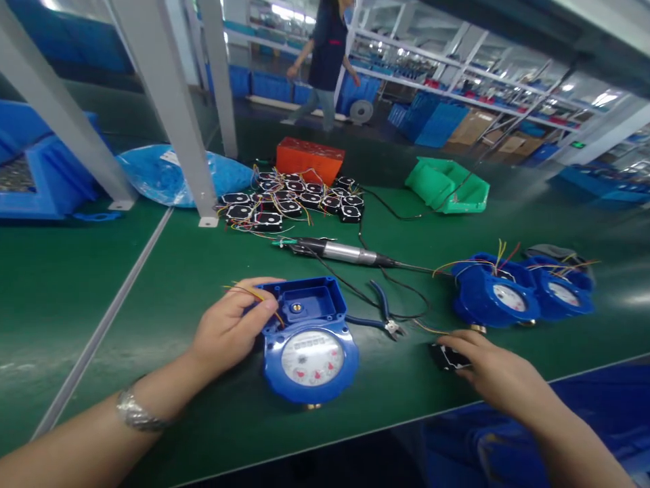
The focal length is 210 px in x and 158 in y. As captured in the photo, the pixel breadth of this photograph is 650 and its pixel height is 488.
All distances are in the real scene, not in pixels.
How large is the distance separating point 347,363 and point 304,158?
0.55m

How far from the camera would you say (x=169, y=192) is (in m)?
0.41

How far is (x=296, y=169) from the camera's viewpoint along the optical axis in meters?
0.57

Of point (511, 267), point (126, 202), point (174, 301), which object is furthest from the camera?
point (126, 202)

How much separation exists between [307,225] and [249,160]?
16.788 ft

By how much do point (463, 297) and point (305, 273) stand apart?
0.27 m

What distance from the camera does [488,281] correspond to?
1.020ft

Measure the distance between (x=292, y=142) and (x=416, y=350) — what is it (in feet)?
2.11

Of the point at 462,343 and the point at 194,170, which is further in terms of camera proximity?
the point at 194,170

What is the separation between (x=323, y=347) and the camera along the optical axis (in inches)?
8.28

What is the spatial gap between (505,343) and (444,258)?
0.22 metres

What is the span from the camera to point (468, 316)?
1.070 feet

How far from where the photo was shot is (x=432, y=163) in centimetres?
64.3

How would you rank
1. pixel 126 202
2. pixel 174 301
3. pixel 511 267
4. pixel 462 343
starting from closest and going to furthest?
pixel 462 343 < pixel 174 301 < pixel 511 267 < pixel 126 202

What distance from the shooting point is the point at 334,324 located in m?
0.22

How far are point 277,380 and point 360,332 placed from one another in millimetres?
165

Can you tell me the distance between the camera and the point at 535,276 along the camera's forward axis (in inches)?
13.48

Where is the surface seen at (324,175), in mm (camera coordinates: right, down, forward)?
(2, -240, 571)

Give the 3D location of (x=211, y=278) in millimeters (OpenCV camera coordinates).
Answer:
(-172, 71, 343)

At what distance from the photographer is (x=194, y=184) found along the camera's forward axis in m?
0.36

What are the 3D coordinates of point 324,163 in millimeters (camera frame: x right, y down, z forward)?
(0, -268, 537)

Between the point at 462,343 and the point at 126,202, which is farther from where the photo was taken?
the point at 126,202
